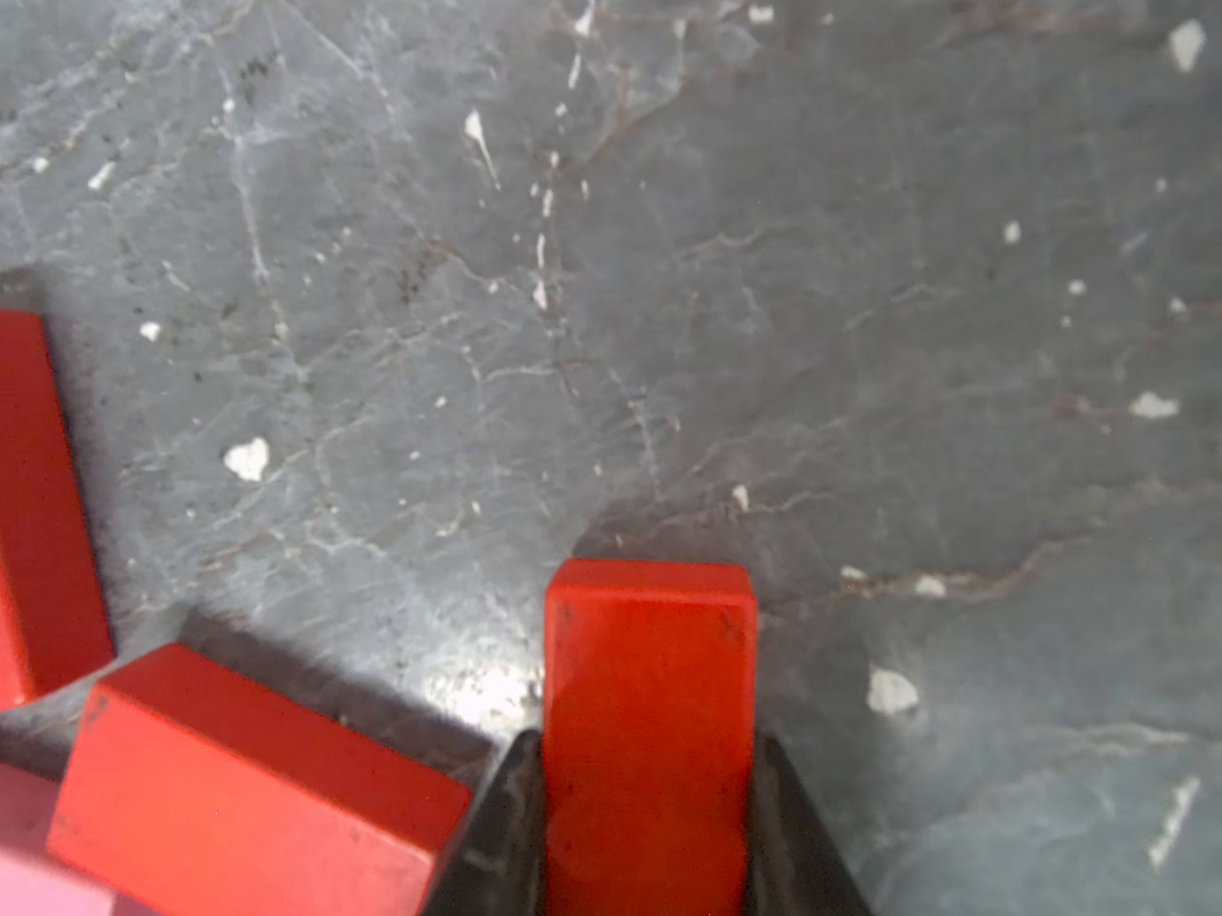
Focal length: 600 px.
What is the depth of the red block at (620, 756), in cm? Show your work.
True span ≈ 2.9 cm
Endpoints: (543, 754), (751, 760)
Span in the image = sqrt((751 - 543)^2 + (760 - 754)^2) = 208 px
Distance = focal length * true span / span in the image = 600 * 2.9 / 208 = 8.4 cm
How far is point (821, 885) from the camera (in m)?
0.064
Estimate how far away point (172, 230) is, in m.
0.102
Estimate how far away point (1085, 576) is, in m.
0.090
